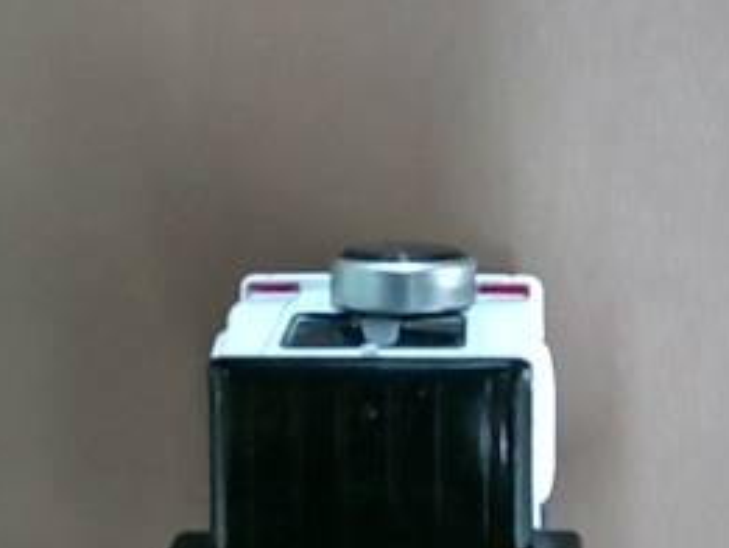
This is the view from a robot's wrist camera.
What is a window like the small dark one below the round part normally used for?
Seeing through
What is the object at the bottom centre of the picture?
It looks like a toy vehicle.
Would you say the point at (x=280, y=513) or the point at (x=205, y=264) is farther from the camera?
The point at (x=205, y=264)
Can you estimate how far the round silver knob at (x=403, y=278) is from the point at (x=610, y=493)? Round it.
6 centimeters
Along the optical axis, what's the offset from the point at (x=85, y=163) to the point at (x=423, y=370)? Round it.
-5 centimeters
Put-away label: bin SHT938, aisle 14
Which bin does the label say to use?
The label says to use bin SHT938.
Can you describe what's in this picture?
A white object that looks like a toy vehicle, with a glossy black top, two red strips and a round silver part, is seen against a plain brownish background.
